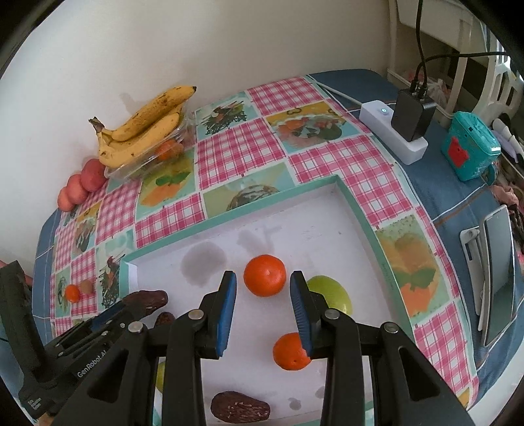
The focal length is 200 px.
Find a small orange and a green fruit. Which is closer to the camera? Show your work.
Small orange: pixel (264, 272), depth ≈ 17.1 cm
Green fruit: pixel (335, 296), depth ≈ 14.2 cm
Comparison: 14.2 < 17.1
Closer: green fruit
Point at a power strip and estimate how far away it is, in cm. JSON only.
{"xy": [375, 114], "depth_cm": 22.5}
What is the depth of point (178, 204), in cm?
25.7
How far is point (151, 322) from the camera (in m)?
0.201
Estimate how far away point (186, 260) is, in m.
0.225
